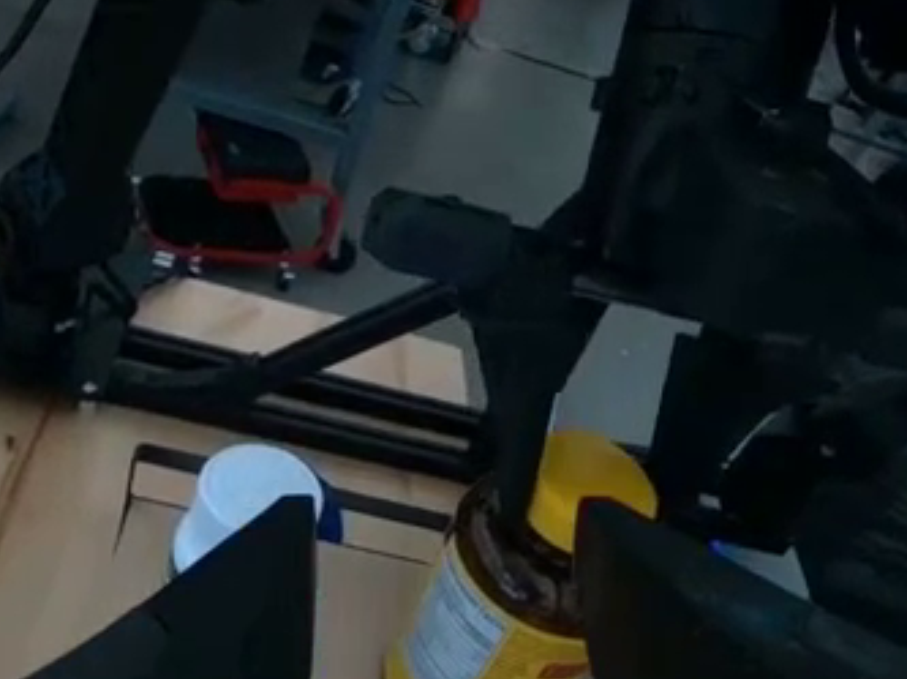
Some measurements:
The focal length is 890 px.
gripper pushed 0.4 m where it points... still short of the yellow cap?
A. No
B. Yes
=> A. No
distance left right from fingers to the yellow cap?
A. 0.06 m to the left
B. 0.06 m to the right
=> B. 0.06 m to the right
